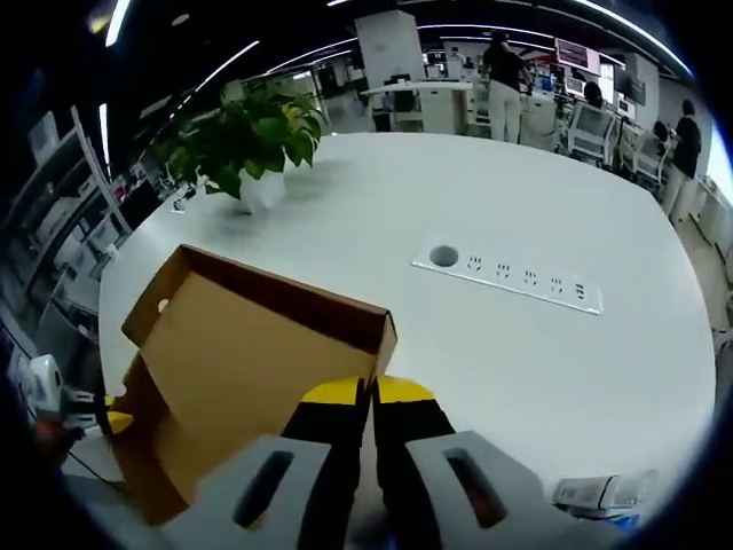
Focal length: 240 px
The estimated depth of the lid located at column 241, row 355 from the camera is 0.172 meters.
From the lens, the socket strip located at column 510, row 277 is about 0.285 meters away.
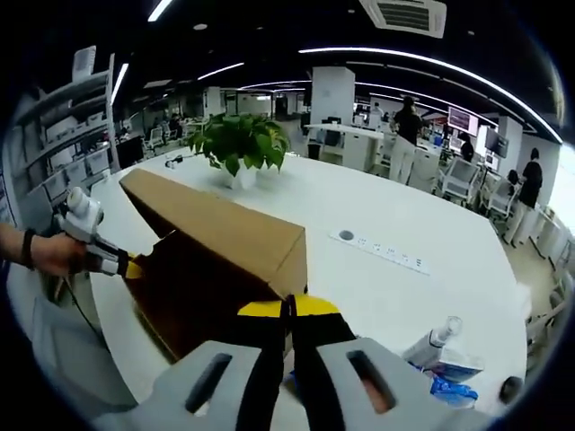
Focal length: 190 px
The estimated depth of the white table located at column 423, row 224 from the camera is 0.536 meters.
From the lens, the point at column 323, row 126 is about 3.405 meters away.
